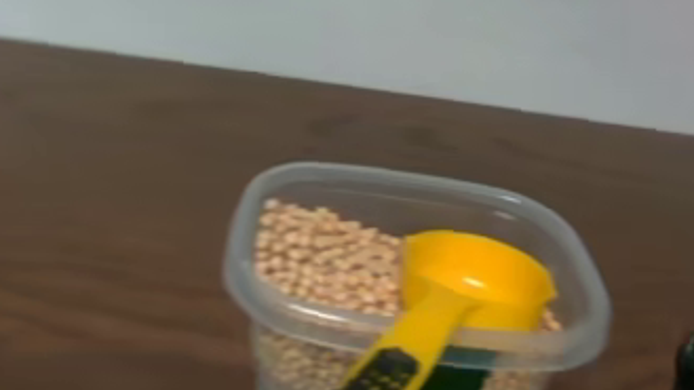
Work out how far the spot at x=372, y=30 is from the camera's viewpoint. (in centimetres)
Roughly 59.2 centimetres from the viewpoint.
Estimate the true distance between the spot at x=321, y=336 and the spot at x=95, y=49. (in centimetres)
Straight line: 44.6 centimetres.
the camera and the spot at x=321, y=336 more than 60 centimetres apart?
no
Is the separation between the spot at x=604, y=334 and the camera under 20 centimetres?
no
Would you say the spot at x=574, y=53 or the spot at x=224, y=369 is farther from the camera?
The spot at x=574, y=53.
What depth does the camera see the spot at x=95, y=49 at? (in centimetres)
59.8 centimetres, roughly.
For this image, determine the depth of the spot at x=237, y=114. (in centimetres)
It's 54.0 centimetres away.
